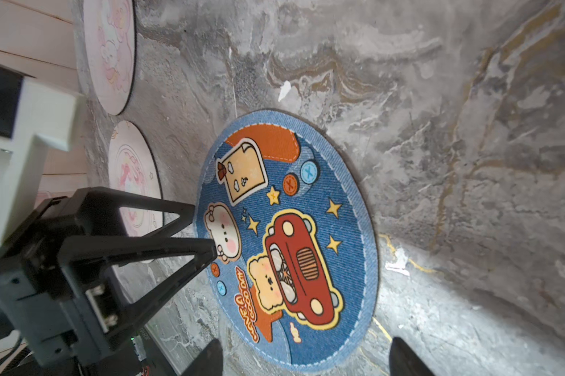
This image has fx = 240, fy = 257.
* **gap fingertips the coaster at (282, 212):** 92 millimetres
